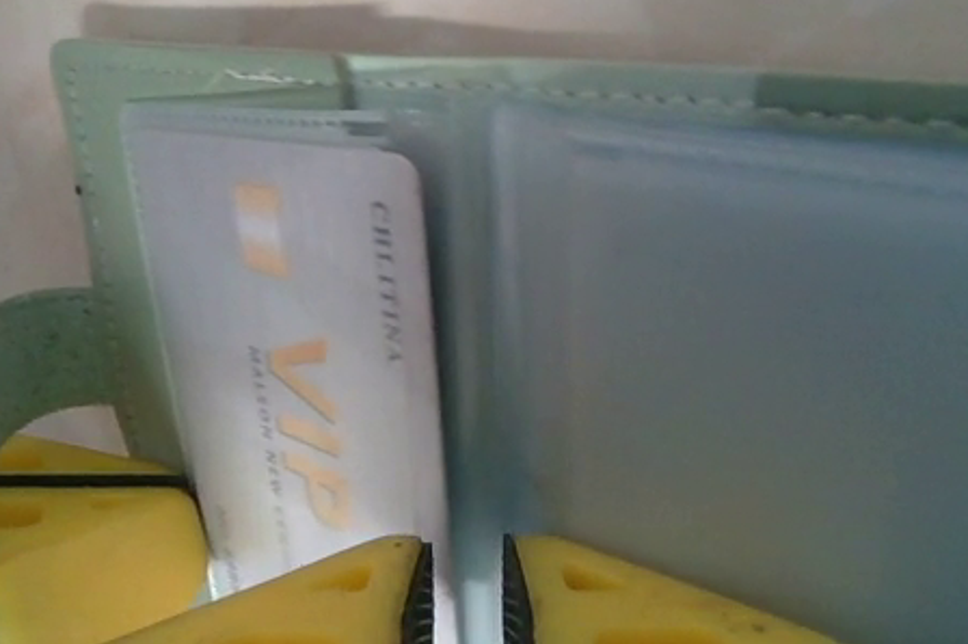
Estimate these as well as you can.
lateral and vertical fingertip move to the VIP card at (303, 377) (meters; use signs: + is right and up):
[-0.021, +0.013]
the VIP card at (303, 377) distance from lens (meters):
0.106
